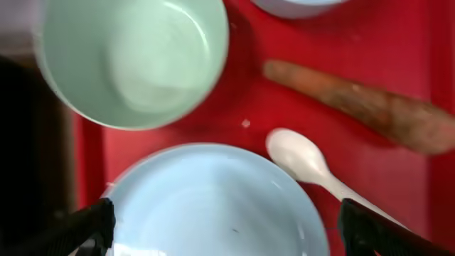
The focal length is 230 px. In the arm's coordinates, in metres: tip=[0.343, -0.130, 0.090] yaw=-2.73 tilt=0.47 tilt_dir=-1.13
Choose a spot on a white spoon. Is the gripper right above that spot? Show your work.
White spoon: at (294, 153)
Going straight down, the gripper lands at: (228, 172)
Offset right in the image ≈ 0.052 m
Offset up in the image ≈ 0.016 m
Image right, in the arm's axes = (cos(yaw), sin(yaw)) = (cos(-2.73), sin(-2.73)) = (-0.916, -0.400)
Image up, in the arm's axes = (-sin(yaw), cos(yaw)) = (0.400, -0.916)
Move = offset right · image right + offset up · image up = 0.052 · (-0.916, -0.400) + 0.016 · (0.400, -0.916) = (-0.041, -0.035) m
Goal = tip + move = (0.343, -0.130) + (-0.041, -0.035) = (0.302, -0.165) m
Length of the move = √((-0.041)² + (-0.035)²) = 0.054 m
Lined up (within 0.02 m)? 0.054 ≥ 0.02, so no
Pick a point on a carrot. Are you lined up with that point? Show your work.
Carrot: at (407, 119)
Going straight down, the gripper lands at: (228, 172)
Offset right in the image ≈ 0.125 m
Offset up in the image ≈ 0.041 m
Image right, in the arm's axes = (cos(yaw), sin(yaw)) = (cos(-2.73), sin(-2.73)) = (-0.916, -0.400)
Image up, in the arm's axes = (-sin(yaw), cos(yaw)) = (0.400, -0.916)
Move = offset right · image right + offset up · image up = 0.125 · (-0.916, -0.400) + 0.041 · (0.400, -0.916) = (-0.098, -0.088) m
Goal = tip + move = (0.343, -0.130) + (-0.098, -0.088) = (0.245, -0.218) m
Length of the move = √((-0.098)² + (-0.088)²) = 0.132 m
Lined up (within 0.02 m)? 0.132 ≥ 0.02, so no
